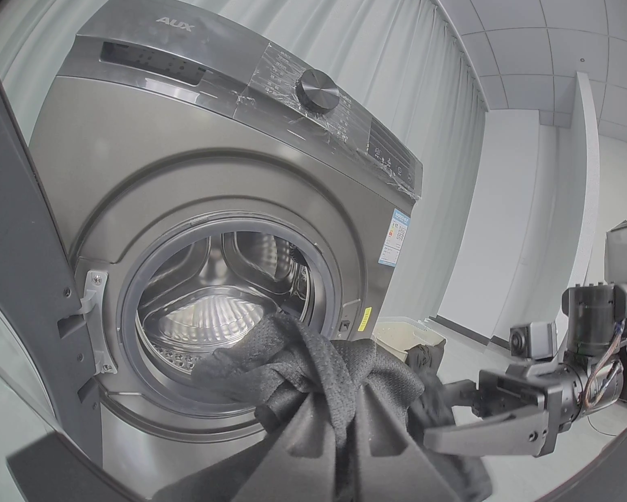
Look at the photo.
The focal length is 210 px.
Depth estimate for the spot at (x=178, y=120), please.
~178 millimeters

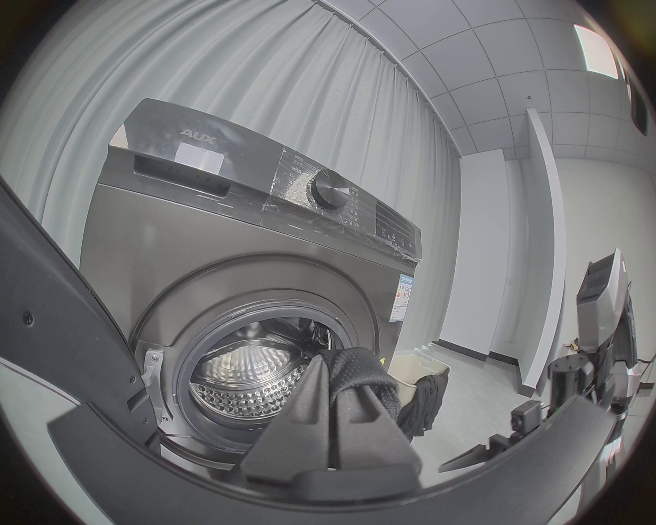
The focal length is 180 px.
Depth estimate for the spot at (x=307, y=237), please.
~246 millimeters

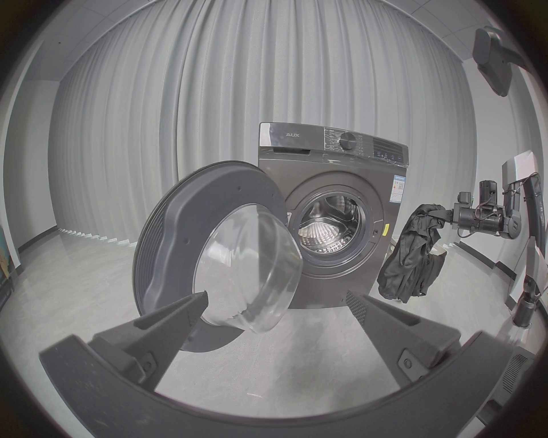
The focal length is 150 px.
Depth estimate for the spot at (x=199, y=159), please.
~947 millimeters

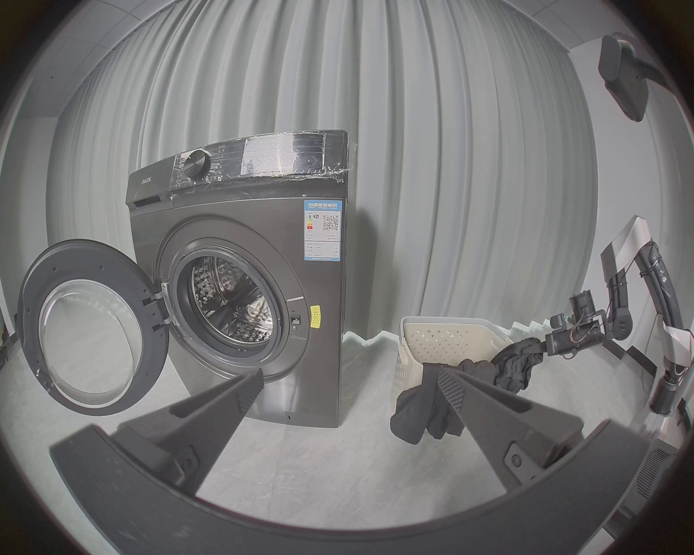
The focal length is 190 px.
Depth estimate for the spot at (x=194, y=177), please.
~285 millimeters

